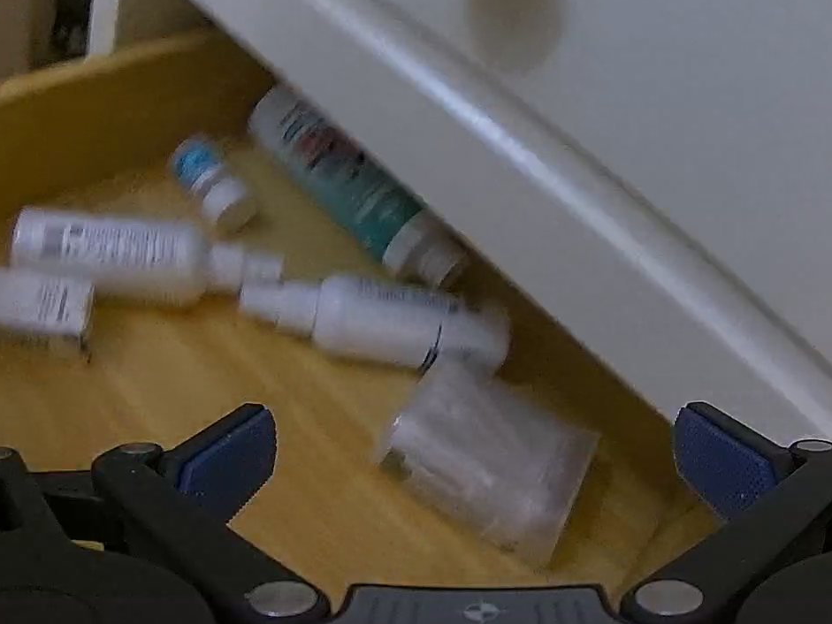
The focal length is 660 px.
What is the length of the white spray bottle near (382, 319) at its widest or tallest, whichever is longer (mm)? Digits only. 132
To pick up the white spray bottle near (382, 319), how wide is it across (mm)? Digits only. 37
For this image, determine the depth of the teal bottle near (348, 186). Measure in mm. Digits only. 350
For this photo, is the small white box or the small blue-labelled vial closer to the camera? small white box
